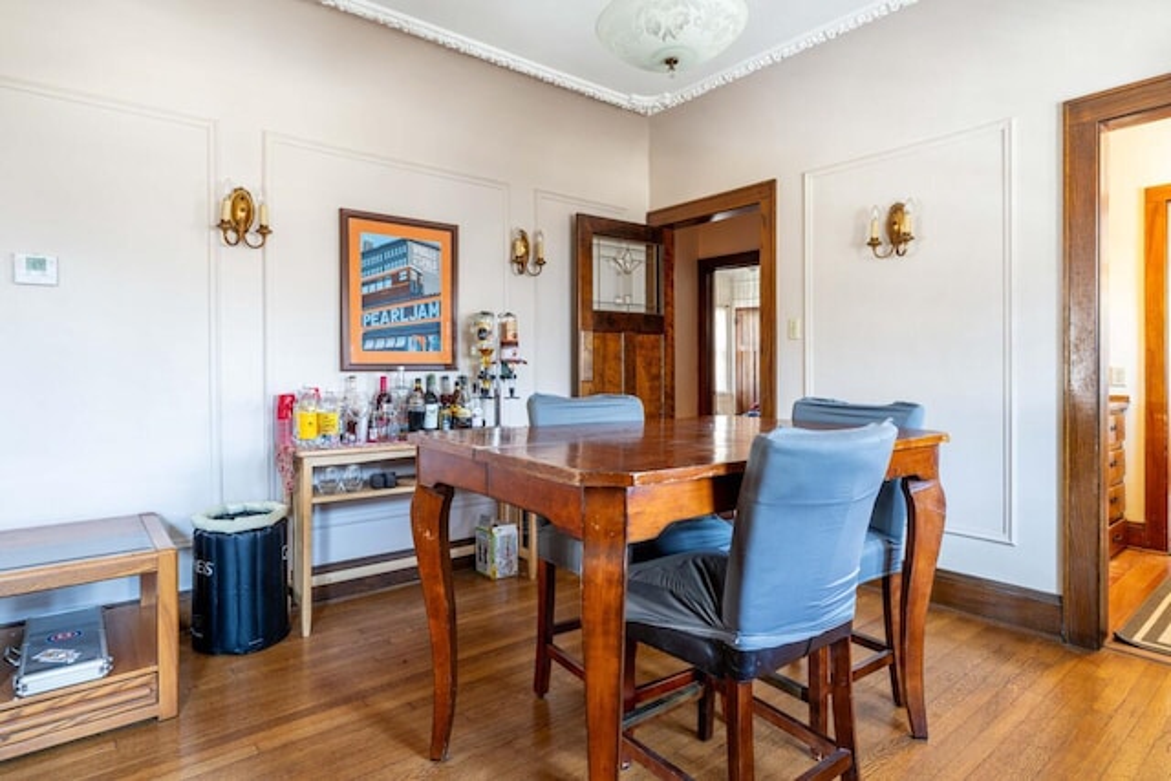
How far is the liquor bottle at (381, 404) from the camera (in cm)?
314.6
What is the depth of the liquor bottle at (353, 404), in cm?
305.3
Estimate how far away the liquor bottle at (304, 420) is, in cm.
277.1
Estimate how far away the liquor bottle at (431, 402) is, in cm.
314.3
